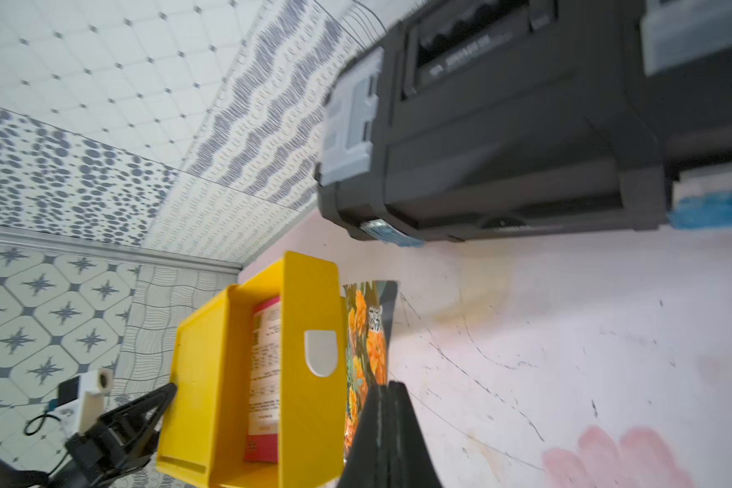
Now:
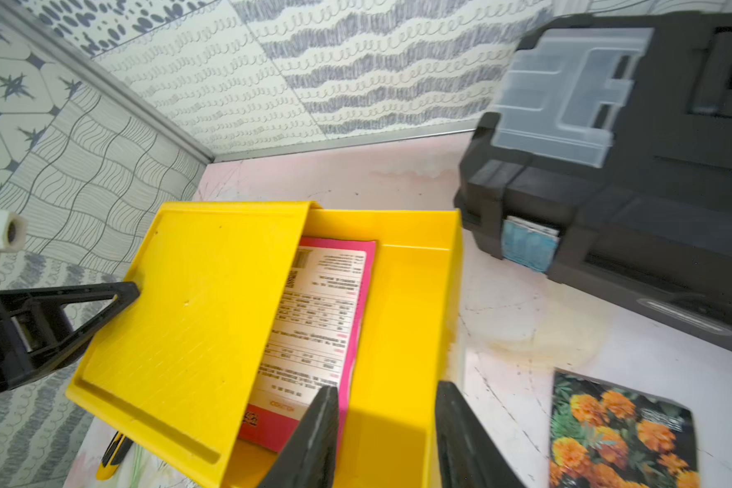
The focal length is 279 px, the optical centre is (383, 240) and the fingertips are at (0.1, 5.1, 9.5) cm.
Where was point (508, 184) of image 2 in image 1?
[337, 208]
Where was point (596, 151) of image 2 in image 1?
[364, 159]
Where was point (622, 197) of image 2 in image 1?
[379, 184]
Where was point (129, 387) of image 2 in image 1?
[179, 449]
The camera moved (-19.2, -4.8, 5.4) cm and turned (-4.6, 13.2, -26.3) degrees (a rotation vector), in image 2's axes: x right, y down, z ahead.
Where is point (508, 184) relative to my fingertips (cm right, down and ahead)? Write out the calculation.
Same point in image 1: (337, 208)
Lens distortion: small
Without the rotation = (337, 208) rotated by (4.6, -13.2, 26.3) degrees = (295, 149)
Parallax in x = 295 − 508 = -213 px
Pixels from centre = 295 − 383 = -88 px
Depth = (focal length × move right − pixels from centre × move ahead) / parallax = (279 × (-19.2) − (-88) × 5.4) / (-213) = (-5356.8 − (-475.2)) / (-213) = -4881.6 / (-213) = 22.9 cm
Right of the camera ≈ 10.2 cm
Down from the camera ≈ -4.3 cm
Offset = (right, down, depth) − fingertips = (10.2, -4.3, 22.9) − (0.1, 5.1, 9.5) = (10.1, -9.4, 13.4) cm
Between the fingers? no
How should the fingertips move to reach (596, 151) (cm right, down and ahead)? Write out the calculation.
Same point in image 1: (364, 159)
Lens distortion: small
Without the rotation = (364, 159) rotated by (4.6, -13.2, 26.3) degrees = (344, 117)
Parallax in x = 344 − 596 = -252 px
Pixels from centre = 344 − 383 = -39 px
Depth = (focal length × move right − pixels from centre × move ahead) / parallax = (279 × (-19.2) − (-39) × 5.4) / (-252) = (-5356.8 − (-210.6)) / (-252) = -5146.2 / (-252) = 20.4 cm
Right of the camera ≈ 15.6 cm
Down from the camera ≈ -6.1 cm
Offset = (right, down, depth) − fingertips = (15.6, -6.1, 20.4) − (0.1, 5.1, 9.5) = (15.5, -11.2, 10.9) cm
Between the fingers? no
